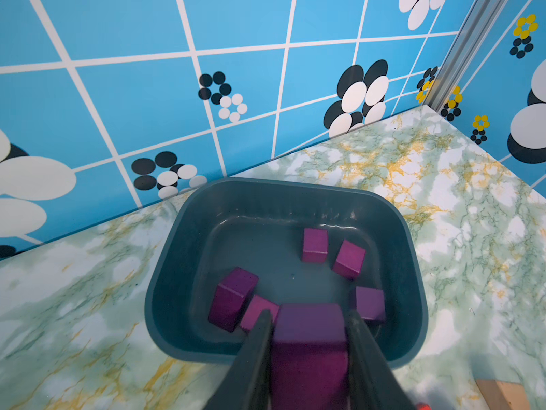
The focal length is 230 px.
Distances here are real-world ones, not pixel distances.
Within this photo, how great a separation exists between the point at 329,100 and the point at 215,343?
0.350 m

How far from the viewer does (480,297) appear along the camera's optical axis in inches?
10.14

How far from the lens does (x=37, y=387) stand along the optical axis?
237 mm

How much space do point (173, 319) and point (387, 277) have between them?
0.744ft

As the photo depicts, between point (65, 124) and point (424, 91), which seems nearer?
point (65, 124)

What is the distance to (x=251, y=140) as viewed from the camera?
35.2 cm

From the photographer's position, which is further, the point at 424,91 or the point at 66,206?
the point at 424,91

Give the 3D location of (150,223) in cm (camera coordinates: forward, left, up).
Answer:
(31.7, 15.1, -2.0)

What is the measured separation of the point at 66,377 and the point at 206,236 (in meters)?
0.156

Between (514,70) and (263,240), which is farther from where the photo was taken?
(514,70)

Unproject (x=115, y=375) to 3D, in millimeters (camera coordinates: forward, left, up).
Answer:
(238, 138, -142)

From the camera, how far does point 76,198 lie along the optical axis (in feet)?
0.981

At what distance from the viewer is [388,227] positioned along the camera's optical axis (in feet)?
0.847

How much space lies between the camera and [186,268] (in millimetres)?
260

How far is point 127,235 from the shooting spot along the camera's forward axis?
309mm

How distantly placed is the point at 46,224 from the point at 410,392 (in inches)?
16.92

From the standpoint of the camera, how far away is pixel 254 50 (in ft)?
0.847

